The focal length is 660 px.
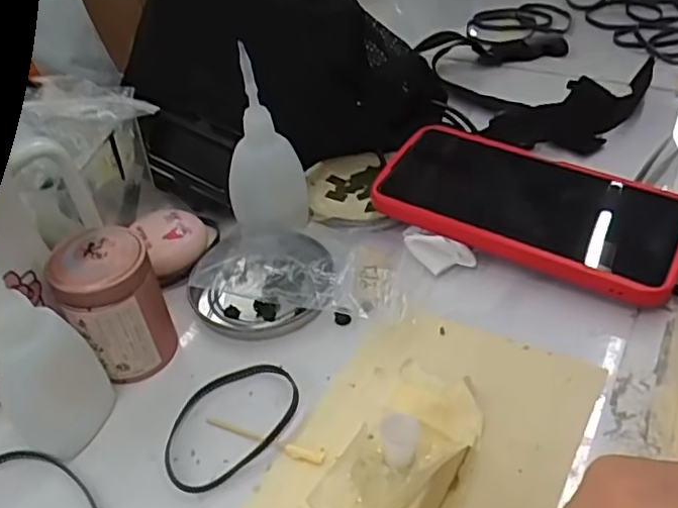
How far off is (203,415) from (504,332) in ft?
0.505

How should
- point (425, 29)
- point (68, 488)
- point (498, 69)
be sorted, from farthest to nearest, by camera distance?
point (425, 29) → point (498, 69) → point (68, 488)

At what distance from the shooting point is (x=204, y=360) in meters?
0.335

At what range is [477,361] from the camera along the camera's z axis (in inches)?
12.39

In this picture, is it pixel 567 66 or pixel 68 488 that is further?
pixel 567 66

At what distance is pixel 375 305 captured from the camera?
0.341 meters

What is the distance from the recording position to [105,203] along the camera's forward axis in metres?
0.390

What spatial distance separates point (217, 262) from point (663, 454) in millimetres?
229

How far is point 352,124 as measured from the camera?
431mm

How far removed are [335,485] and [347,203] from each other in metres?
0.221

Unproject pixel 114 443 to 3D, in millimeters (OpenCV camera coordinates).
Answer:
(-102, 86, 298)

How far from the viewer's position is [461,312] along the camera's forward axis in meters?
0.344

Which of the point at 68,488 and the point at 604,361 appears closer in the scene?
the point at 68,488

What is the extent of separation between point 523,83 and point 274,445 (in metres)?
0.388

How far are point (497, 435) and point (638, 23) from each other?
0.451 meters

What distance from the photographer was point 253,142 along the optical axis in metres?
0.366

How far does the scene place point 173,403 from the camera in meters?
0.316

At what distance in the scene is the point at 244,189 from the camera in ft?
1.252

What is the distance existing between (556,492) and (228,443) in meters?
0.140

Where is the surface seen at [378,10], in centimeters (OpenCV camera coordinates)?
(5.1, -31.7, 85.6)

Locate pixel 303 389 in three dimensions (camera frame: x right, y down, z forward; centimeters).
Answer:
(-1.7, 6.5, 31.4)

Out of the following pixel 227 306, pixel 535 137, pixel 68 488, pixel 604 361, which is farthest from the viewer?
pixel 535 137

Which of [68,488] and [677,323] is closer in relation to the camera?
[68,488]
